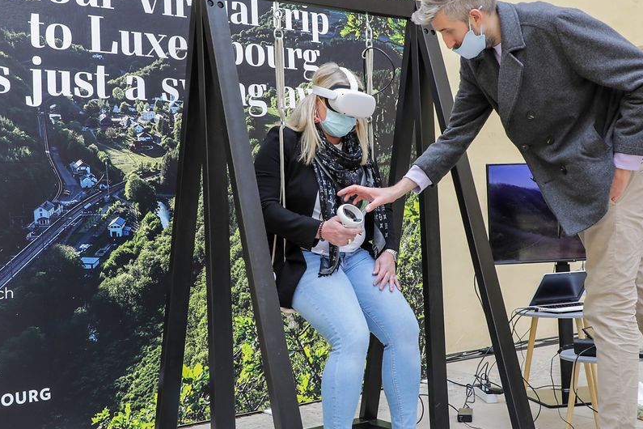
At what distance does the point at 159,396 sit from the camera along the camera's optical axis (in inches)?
112

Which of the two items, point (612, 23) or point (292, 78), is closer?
point (292, 78)

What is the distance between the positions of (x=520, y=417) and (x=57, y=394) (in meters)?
1.87

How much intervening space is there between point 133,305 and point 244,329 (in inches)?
24.4

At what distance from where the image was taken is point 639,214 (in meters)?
2.60

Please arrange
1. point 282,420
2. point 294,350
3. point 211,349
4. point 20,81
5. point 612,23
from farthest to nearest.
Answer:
point 612,23 → point 294,350 → point 20,81 → point 211,349 → point 282,420

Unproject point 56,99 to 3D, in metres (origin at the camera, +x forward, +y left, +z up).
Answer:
(3.21, 1.16, 0.50)

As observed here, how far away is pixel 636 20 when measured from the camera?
6.36 m

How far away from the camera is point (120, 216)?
335cm

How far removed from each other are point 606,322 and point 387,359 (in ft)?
2.44

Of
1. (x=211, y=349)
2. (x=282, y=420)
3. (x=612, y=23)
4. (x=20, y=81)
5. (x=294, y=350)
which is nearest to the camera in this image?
(x=282, y=420)

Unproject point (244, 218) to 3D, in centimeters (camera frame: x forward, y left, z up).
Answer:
(233, 24, -1)

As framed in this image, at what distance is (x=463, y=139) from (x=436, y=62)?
40 cm

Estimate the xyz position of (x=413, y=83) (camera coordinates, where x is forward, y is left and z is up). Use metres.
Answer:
(3.12, -0.38, 0.54)

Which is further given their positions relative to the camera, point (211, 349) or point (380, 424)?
point (380, 424)

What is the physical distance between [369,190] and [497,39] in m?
0.67

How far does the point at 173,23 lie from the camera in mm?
3539

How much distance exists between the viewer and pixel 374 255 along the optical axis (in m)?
2.83

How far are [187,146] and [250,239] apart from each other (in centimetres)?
62

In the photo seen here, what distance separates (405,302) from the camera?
2766 mm

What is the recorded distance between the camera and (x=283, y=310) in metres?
2.72

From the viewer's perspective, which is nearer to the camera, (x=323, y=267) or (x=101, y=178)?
(x=323, y=267)

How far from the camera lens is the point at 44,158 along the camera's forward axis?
125 inches
